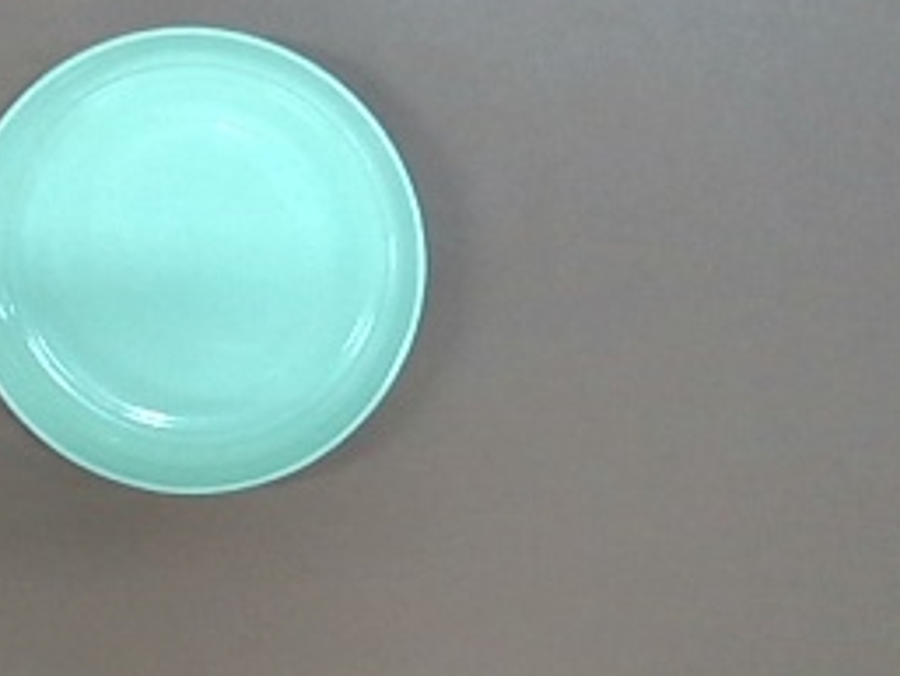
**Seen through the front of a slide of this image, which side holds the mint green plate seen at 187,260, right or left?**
Left.

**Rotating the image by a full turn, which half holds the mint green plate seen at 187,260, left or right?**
Left.

